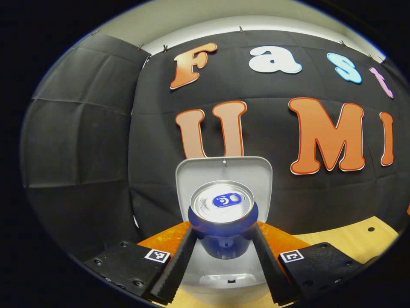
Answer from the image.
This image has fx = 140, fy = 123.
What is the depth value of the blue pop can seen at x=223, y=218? Looks like 9.8 centimetres.
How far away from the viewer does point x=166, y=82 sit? Roughly 66.0 centimetres.
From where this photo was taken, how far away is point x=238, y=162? The camera is 27.3 centimetres from point x=238, y=162.
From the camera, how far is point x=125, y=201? About 61.4 centimetres from the camera.
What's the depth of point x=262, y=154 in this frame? About 47.8 centimetres.
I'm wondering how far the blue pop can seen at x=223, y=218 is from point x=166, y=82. Just about 80.5 centimetres.
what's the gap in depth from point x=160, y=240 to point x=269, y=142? The gap is 37.0 centimetres.
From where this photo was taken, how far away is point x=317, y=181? The depth is 40.0 centimetres.
